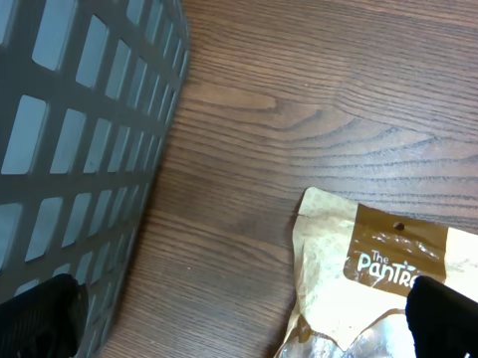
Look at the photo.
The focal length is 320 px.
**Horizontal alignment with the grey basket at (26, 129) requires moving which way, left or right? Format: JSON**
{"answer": "left"}

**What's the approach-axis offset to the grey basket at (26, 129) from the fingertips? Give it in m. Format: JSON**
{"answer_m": 0.036}

